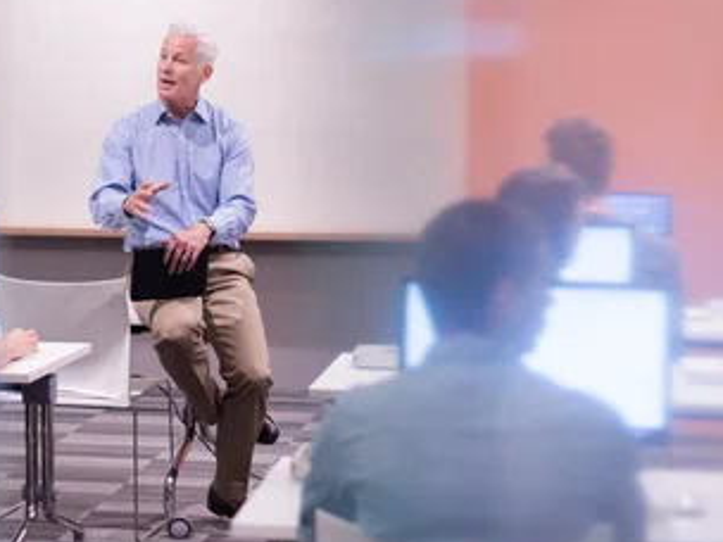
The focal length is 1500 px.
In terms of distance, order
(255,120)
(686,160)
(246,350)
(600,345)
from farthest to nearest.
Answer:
1. (255,120)
2. (246,350)
3. (600,345)
4. (686,160)

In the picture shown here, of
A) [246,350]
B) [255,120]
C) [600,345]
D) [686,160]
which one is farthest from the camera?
[255,120]

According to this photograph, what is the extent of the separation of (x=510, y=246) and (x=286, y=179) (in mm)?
3272

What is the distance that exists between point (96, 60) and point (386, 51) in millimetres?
4779

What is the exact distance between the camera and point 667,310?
2.40 m

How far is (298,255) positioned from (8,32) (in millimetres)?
3415

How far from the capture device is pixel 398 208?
1.96 metres

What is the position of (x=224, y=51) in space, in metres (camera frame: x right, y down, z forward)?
(-0.60, -0.97, 6.53)

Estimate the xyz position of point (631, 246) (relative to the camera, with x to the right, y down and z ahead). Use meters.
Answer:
(0.39, -0.04, 2.24)

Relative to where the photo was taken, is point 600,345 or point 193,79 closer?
point 600,345

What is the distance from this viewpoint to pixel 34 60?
646 centimetres

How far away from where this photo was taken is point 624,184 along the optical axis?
1.86m

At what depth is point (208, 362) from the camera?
4.86 meters

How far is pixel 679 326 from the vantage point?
2.20 metres

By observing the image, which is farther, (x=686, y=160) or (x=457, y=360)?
(x=457, y=360)

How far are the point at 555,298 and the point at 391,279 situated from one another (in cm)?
30

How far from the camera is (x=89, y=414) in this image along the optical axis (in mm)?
6913

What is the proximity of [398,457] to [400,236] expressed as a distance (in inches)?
12.6

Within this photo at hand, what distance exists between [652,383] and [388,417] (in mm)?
398

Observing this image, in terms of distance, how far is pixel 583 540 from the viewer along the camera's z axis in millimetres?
1880

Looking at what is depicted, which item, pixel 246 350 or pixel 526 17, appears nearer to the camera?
pixel 526 17

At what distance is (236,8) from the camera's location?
627 cm

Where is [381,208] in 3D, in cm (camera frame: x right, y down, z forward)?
(3, -8, 201)
